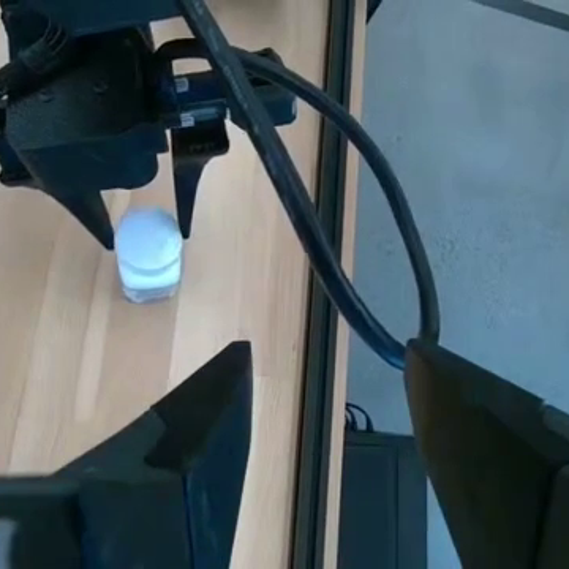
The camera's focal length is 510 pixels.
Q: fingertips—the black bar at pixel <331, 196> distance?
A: 13.0 inches
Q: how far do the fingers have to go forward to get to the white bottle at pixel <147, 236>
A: 7.7 inches
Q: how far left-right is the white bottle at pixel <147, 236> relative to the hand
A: 3.6 inches left
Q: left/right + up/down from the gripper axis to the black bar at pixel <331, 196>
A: 1.1 inches right, 1.2 inches down
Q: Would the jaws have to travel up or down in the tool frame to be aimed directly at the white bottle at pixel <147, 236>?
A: down
